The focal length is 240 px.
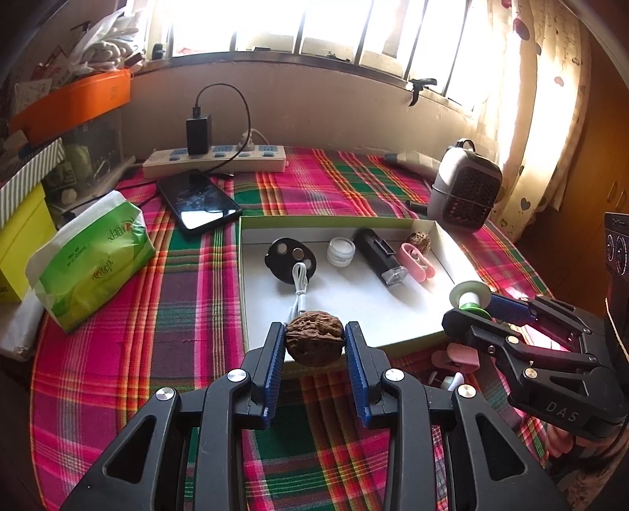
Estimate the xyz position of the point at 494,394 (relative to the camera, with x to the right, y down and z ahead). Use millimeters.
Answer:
(176, 124, 162)

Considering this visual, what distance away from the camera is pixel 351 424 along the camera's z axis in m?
0.14

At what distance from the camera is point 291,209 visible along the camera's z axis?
308 millimetres

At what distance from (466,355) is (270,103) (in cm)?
55.6

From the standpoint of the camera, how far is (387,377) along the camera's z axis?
0.251ft

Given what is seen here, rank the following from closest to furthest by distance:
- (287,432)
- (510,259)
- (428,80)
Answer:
(287,432)
(510,259)
(428,80)

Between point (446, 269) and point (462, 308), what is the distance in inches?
5.90

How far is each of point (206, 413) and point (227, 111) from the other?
54.9cm

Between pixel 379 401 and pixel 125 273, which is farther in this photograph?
pixel 125 273

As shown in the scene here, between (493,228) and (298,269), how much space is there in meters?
0.46

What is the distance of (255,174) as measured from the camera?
0.37m

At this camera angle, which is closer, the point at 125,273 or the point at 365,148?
the point at 125,273

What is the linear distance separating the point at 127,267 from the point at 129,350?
0.08 metres

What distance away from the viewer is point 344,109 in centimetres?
47.8

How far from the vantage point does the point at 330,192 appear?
1.182ft

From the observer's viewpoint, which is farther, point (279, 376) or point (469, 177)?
point (469, 177)

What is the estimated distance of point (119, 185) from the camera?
1.003 ft

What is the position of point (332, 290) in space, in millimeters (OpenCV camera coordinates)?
(17, 21, 223)

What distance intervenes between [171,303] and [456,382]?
0.24 metres

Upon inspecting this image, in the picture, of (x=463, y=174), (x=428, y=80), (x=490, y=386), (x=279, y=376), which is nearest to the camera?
(x=279, y=376)

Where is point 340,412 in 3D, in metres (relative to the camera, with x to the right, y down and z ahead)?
(0.018, 0.101, 0.148)

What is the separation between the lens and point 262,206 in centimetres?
30.2

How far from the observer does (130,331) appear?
155mm
